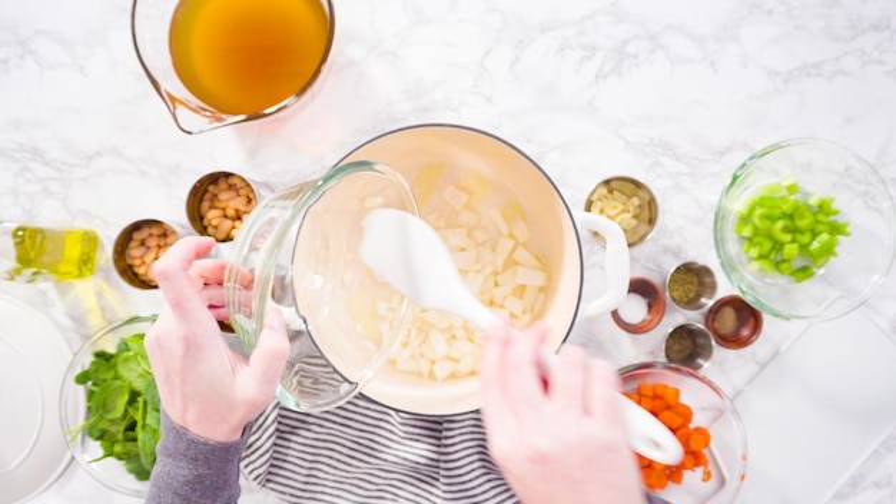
I'd like the real length of the white spoon, please. Answer in centimetres.
=> ~29 cm.
I'd like to know the width of the clear glass bowl located at (319, 281). Answer in centimetres.
=> ~18 cm.
